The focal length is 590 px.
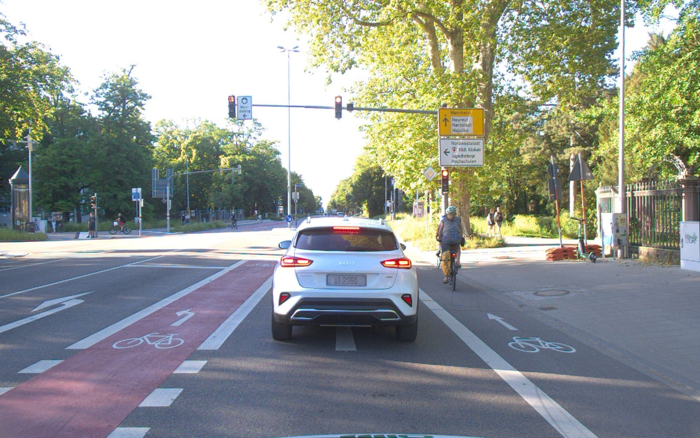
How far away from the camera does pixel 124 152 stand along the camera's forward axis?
6603cm

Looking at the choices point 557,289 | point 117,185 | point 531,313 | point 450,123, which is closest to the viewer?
point 531,313

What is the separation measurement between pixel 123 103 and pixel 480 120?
49.5 m

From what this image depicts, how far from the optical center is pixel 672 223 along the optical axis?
15002 millimetres

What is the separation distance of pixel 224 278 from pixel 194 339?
6918 millimetres

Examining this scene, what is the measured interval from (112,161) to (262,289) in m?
54.7

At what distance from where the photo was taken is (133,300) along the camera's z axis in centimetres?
1073

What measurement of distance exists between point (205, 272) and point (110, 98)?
52.3 metres

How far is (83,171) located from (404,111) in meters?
47.2

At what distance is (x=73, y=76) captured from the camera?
23.8m

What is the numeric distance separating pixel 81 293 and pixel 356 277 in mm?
7077

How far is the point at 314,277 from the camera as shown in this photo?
22.0 ft

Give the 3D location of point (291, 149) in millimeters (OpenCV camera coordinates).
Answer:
(-5349, -5230, 48923)

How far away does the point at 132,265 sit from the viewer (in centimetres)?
1716

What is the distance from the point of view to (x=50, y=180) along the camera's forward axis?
193 ft

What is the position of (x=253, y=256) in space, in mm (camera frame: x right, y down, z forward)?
(-3706, 1398, 21356)

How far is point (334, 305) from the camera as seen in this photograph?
663cm

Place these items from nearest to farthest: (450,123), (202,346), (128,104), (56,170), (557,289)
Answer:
(202,346) → (557,289) → (450,123) → (56,170) → (128,104)

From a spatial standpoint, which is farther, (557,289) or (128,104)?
(128,104)

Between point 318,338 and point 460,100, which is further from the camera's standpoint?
point 460,100

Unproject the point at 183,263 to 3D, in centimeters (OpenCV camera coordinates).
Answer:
(-530, 141, 1809)

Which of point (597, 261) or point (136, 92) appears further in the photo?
point (136, 92)

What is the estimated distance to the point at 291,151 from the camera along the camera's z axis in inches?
1927
